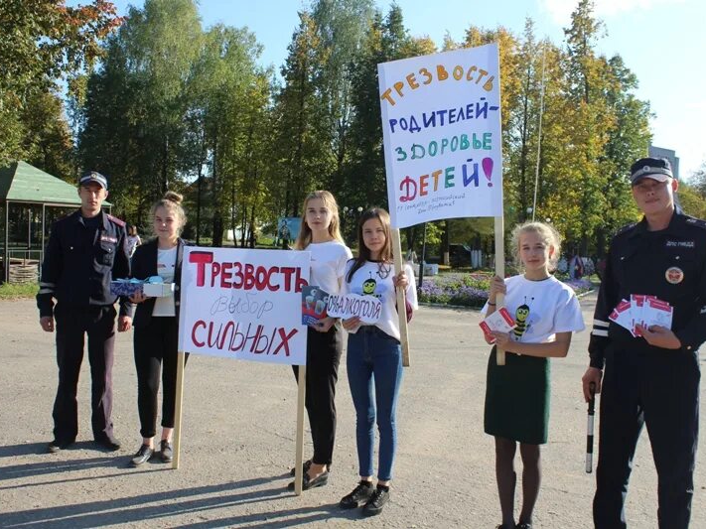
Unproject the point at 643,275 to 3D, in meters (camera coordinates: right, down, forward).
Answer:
(1.49, 0.06, 3.20)

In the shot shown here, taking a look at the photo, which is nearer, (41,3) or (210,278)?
(210,278)

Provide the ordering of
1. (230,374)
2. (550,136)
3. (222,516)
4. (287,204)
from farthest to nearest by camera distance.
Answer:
(287,204) → (550,136) → (230,374) → (222,516)

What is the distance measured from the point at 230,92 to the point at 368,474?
41807 millimetres

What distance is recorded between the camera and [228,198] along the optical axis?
1770 inches

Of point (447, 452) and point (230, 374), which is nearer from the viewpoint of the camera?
point (447, 452)

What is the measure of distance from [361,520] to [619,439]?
1606 mm

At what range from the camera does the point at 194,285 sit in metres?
4.75

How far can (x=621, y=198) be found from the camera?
37.7m

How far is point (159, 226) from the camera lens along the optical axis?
4879 mm

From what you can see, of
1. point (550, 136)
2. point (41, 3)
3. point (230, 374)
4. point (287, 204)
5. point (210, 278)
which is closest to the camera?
point (210, 278)

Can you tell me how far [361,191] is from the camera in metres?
37.0

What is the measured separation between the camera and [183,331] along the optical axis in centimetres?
472

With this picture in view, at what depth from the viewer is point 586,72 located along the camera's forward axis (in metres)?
31.3

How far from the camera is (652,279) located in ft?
10.4

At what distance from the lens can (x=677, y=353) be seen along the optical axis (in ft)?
10.1

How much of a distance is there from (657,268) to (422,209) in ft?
4.89

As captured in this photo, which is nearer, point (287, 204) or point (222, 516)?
point (222, 516)

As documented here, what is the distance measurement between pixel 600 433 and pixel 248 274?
261cm

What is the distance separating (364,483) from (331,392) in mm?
674

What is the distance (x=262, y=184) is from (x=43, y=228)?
23.1 metres

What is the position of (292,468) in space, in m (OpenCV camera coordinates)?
(-0.46, 1.54, 4.69)

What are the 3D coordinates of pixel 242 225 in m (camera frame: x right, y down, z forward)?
(-8.72, -3.07, 49.42)
